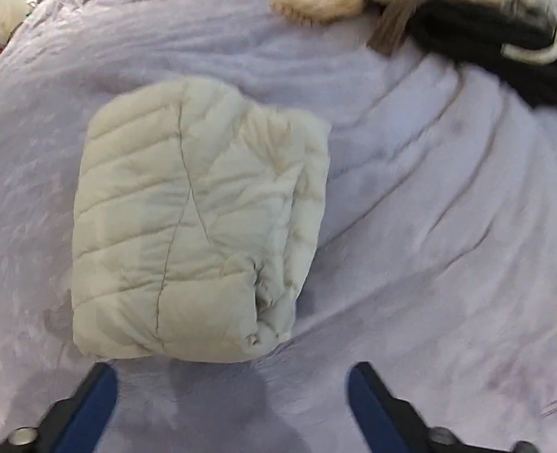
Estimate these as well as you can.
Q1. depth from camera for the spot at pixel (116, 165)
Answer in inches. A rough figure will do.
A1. Approximately 11 in.

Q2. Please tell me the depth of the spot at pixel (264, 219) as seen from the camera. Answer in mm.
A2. Approximately 248 mm.

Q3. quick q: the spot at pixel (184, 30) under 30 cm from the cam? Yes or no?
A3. No.

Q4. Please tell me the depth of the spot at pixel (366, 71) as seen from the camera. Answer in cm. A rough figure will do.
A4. Approximately 45 cm.

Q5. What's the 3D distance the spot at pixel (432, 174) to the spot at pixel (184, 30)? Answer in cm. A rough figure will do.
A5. Approximately 54 cm.

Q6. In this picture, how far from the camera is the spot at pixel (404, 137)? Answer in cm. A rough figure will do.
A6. Approximately 39 cm.

